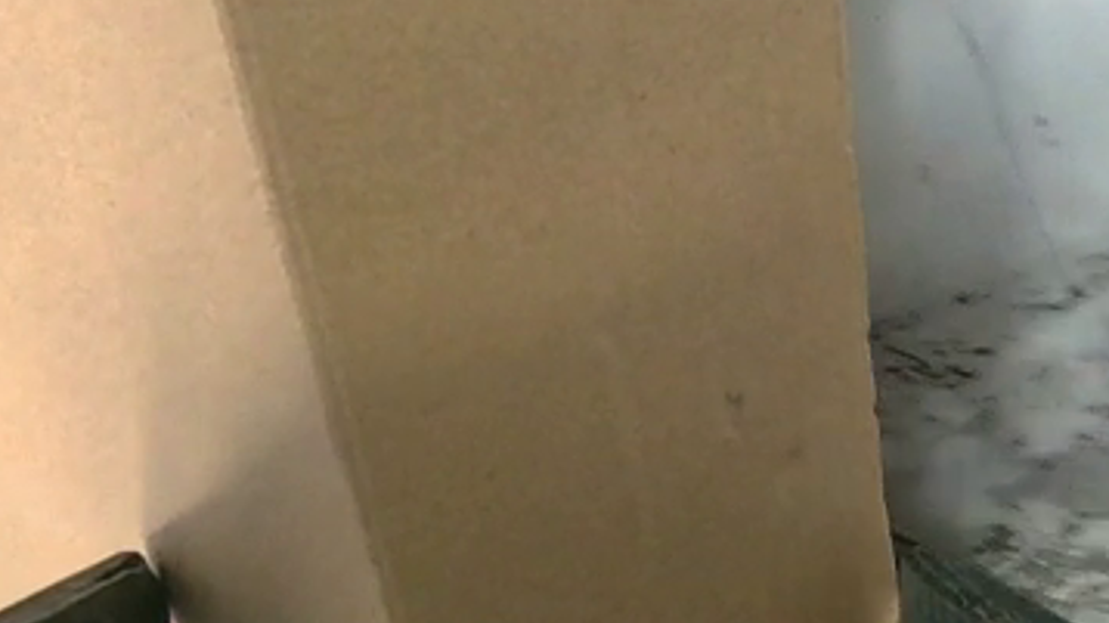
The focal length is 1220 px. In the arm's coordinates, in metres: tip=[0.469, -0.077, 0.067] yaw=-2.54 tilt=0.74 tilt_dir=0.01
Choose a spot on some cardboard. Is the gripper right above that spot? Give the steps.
Cardboard: at (320, 60)
Spot straight below the gripper: (525, 576)
Gap right in the picture: about 0.008 m, ignoring height (the point only appears left of the landing spot because of the viewpoint)
Gap up in the picture: about 0.068 m
Picture right, in the arm's axes = (cos(yaw), sin(yaw)) = (cos(-2.54), sin(-2.54)) = (-0.824, -0.566)
Picture up, in the arm's axes = (-sin(yaw), cos(yaw)) = (0.566, -0.824)
Move = gap right * picture right + gap up * picture up = 0.008 * (-0.824, -0.566) + 0.068 * (0.566, -0.824) = (0.032, -0.061) m
Target = tip + move = (0.469, -0.077) + (0.032, -0.061) = (0.501, -0.138) m
Distance to move = sqrt(0.032^2 + (-0.061)^2) = 0.069 m
Lined up (within 0.02 m)? 0.069 >= 0.02, so no
